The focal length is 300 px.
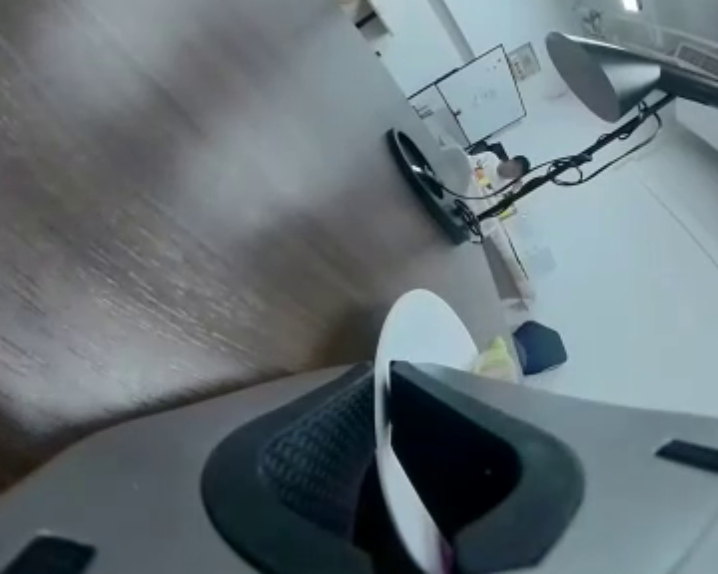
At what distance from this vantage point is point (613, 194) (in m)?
2.157

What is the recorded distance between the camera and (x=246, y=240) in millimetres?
124

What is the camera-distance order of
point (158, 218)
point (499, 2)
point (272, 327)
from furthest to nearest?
point (499, 2), point (272, 327), point (158, 218)

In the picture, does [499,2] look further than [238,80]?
Yes

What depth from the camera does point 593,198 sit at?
2278mm

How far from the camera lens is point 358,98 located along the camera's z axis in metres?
0.331

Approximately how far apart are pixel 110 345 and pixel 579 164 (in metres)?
0.512

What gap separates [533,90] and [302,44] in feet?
14.553

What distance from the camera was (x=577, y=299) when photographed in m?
2.031

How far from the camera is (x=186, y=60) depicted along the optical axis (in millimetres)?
117

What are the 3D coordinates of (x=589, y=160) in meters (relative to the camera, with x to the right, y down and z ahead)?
(0.331, -0.167, 0.337)

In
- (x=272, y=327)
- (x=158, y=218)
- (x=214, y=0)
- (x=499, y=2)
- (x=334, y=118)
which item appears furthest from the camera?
(x=499, y=2)

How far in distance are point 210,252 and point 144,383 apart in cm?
5.2

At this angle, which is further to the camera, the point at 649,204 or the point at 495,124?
the point at 495,124

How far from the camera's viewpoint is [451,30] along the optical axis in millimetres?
2633

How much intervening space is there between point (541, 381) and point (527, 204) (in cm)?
175.7

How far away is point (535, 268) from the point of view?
2058 mm

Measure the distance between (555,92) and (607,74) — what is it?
4.423 m

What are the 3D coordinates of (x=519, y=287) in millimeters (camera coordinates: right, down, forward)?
(1214, 44, 2146)

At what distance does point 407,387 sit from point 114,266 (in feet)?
0.321

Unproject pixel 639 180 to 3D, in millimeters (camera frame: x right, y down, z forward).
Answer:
(2607, -853, 2029)

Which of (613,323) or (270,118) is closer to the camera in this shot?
(270,118)

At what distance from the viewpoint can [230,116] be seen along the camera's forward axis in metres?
0.136
